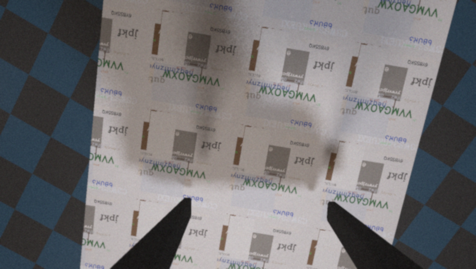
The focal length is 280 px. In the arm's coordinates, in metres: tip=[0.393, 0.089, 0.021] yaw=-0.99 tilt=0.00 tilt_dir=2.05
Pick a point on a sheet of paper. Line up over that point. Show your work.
Sheet of paper: at (257, 124)
Going straight down, the gripper lands at: (256, 189)
Error right in the picture ≈ -0.001 m
Error up in the picture ≈ 0.044 m
Picture right, in the arm's axes = (cos(yaw), sin(yaw)) = (cos(-0.99), sin(-0.99)) = (0.549, -0.836)
Picture up, in the arm's axes = (-sin(yaw), cos(yaw)) = (0.836, 0.549)
Move = error right * picture right + error up * picture up = -0.001 * (0.549, -0.836) + 0.044 * (0.836, 0.549) = (0.036, 0.025) m
Goal = tip + move = (0.393, 0.089) + (0.036, 0.025) = (0.429, 0.114) m
Distance to move = sqrt(0.036^2 + 0.025^2) = 0.044 m
Lined up before the move (within 0.02 m)? 0.044 >= 0.02, so no
